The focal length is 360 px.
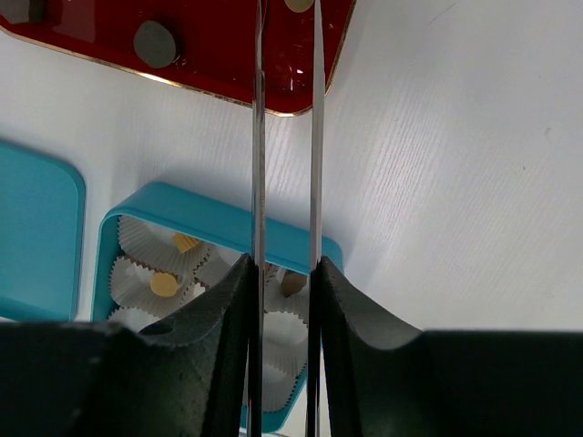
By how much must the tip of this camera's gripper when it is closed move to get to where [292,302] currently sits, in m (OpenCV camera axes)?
(0.003, 0.054, 0.156)

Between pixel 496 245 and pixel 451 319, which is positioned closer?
pixel 496 245

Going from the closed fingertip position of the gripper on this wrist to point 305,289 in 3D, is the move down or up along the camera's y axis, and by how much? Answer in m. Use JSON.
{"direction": "down", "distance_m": 0.044}

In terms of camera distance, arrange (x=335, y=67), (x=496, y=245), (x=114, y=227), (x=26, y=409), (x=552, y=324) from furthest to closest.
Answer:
1. (x=552, y=324)
2. (x=496, y=245)
3. (x=114, y=227)
4. (x=335, y=67)
5. (x=26, y=409)

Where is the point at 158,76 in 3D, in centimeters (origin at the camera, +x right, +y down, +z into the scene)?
(-9.1, -9.6, 24.0)

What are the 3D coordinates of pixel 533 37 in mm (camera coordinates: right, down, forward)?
(155, -117, 228)

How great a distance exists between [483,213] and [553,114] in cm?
8.3

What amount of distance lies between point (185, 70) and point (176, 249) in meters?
0.15

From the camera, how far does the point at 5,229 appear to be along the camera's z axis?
32.6cm

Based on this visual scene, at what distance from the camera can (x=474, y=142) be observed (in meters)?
0.26

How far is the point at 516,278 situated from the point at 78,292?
0.41 meters

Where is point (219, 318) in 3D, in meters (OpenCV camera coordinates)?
(-0.017, 0.023, 0.081)

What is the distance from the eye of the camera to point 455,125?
10.02 inches

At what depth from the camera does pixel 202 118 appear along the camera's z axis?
0.880 ft

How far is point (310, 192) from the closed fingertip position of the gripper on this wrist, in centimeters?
14.0

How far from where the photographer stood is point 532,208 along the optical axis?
0.27 m

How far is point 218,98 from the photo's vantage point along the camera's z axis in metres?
0.24

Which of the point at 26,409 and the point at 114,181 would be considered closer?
the point at 26,409

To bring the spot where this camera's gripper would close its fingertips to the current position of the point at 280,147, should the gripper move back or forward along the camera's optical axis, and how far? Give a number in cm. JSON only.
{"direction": "forward", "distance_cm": 12.3}

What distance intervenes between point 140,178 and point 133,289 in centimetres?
10.3

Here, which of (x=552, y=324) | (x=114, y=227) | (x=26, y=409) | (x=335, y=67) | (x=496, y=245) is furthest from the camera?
(x=552, y=324)

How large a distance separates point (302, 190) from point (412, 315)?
0.512 ft

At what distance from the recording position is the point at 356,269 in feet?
1.02

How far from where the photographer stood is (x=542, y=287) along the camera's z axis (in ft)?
0.99

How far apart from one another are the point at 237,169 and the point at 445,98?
161 millimetres

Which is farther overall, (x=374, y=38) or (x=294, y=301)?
(x=294, y=301)

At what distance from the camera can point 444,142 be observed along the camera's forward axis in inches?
10.25
